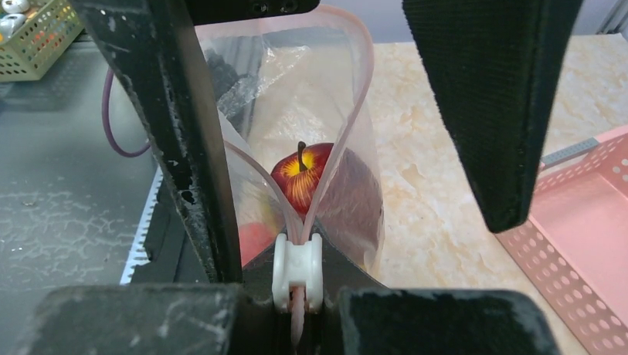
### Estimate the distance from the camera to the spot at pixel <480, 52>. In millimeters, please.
70

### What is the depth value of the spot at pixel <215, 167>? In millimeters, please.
63

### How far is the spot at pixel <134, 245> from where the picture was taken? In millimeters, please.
426

